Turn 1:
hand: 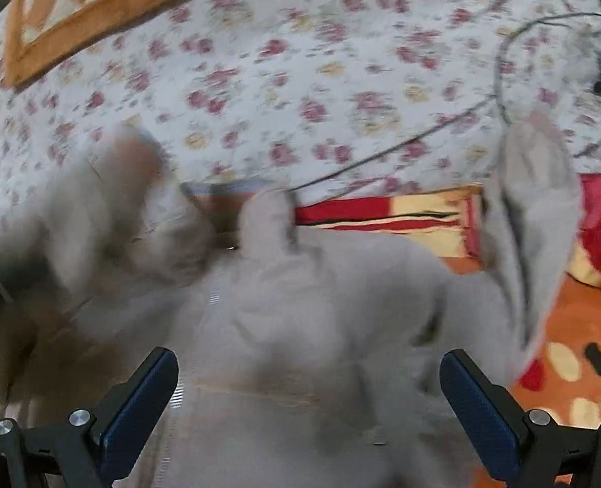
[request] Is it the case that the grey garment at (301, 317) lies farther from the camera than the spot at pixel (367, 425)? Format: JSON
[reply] {"result": true}
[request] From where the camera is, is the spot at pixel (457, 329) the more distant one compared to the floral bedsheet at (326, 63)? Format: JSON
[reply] {"result": false}
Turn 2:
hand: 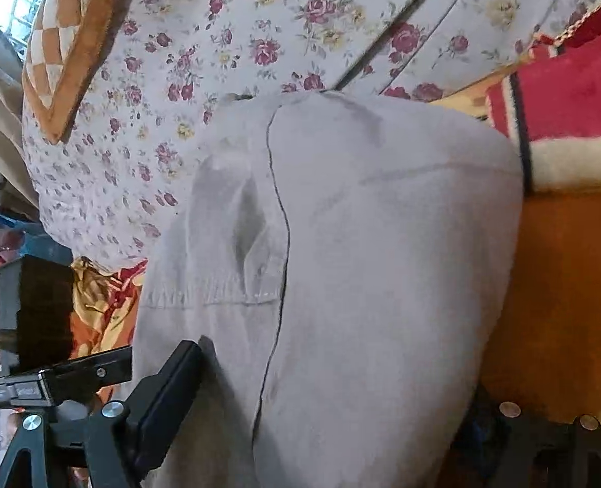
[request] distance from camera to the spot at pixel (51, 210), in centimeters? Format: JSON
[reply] {"result_cm": 73.8}
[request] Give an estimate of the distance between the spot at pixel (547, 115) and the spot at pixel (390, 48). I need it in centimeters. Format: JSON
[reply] {"result_cm": 13.2}
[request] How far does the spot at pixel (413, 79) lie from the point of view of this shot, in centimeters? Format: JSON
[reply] {"result_cm": 21.0}
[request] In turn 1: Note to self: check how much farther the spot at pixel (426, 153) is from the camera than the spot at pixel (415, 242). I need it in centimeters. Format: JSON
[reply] {"result_cm": 8.9}
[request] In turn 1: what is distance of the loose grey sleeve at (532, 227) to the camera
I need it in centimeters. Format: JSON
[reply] {"result_cm": 19.4}
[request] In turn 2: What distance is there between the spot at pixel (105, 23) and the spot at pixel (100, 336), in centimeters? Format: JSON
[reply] {"result_cm": 60.8}
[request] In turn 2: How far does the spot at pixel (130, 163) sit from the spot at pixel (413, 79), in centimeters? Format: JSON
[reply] {"result_cm": 41.0}
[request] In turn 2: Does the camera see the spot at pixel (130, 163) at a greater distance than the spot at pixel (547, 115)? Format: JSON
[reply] {"result": true}
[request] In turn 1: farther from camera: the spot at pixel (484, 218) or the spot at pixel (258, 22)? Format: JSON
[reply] {"result": "spot at pixel (258, 22)"}
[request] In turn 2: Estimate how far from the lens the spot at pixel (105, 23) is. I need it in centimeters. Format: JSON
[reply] {"result_cm": 27.7}
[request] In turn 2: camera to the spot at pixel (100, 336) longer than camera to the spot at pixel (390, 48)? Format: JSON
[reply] {"result": true}
